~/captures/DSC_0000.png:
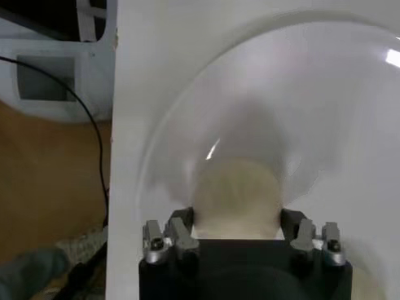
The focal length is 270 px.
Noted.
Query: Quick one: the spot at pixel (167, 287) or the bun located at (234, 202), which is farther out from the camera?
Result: bun located at (234, 202)
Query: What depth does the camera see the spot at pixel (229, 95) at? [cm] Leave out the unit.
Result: 22.7
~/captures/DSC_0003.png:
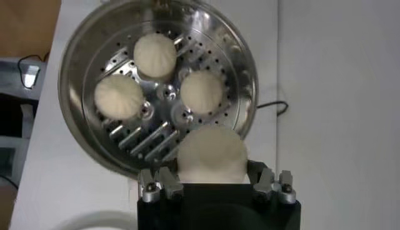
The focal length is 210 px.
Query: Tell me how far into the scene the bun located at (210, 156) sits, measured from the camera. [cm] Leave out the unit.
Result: 22.5
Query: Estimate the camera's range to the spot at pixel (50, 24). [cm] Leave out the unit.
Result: 124.5
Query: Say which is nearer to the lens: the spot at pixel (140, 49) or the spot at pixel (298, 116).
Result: spot at pixel (140, 49)
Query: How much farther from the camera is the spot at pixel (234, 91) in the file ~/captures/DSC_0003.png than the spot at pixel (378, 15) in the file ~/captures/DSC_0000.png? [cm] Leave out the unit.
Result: 17.2
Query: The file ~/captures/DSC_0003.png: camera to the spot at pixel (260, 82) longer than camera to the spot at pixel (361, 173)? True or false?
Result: True.
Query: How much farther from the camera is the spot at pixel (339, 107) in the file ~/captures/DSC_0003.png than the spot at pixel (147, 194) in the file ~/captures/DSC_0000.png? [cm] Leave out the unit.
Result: 14.6
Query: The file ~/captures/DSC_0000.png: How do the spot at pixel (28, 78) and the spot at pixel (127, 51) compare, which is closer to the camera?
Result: spot at pixel (127, 51)
